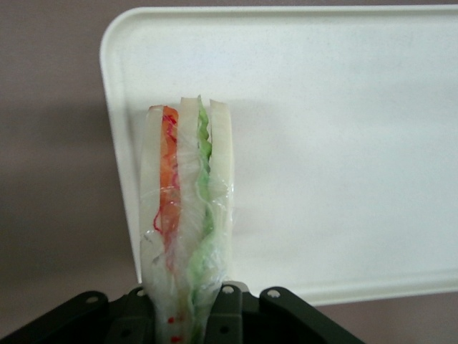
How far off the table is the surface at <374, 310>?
Its height is 0.0 centimeters.
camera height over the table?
The camera is at 22.7 centimeters.
